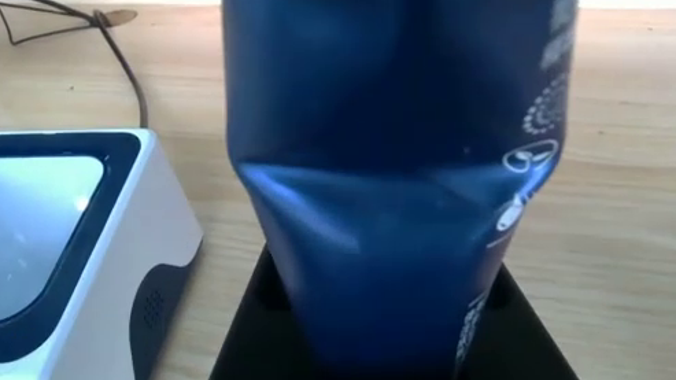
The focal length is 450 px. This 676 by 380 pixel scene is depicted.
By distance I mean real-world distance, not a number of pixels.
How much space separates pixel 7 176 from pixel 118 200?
53 mm

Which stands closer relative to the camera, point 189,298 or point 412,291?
point 412,291

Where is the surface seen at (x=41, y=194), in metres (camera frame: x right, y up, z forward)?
(-0.109, -0.002, 0.164)

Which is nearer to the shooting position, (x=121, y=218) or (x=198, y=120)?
(x=121, y=218)

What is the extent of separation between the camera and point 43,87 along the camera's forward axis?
0.37 m

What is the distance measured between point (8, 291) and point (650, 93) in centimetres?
36.8

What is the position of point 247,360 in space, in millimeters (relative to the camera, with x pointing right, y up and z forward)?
(-14, -26, 69)

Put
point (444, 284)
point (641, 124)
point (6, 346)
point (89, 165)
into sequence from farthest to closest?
point (641, 124), point (89, 165), point (6, 346), point (444, 284)

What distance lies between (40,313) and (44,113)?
276 millimetres

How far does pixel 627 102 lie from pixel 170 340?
0.31m

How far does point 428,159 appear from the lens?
5.2 cm

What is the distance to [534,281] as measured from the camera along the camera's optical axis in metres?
0.22

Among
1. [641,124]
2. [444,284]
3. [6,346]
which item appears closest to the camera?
[444,284]

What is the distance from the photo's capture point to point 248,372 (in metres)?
0.07

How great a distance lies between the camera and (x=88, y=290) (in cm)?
13.4

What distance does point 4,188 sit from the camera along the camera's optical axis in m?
0.17

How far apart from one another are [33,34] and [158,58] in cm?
15.7

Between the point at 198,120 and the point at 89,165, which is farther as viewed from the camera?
the point at 198,120

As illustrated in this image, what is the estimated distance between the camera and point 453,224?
0.05 m

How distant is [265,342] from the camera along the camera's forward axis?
0.07 metres

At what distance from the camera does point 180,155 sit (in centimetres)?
29.8

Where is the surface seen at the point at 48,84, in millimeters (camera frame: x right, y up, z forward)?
(-244, 89, 375)

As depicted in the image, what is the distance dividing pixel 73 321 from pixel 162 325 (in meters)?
0.05
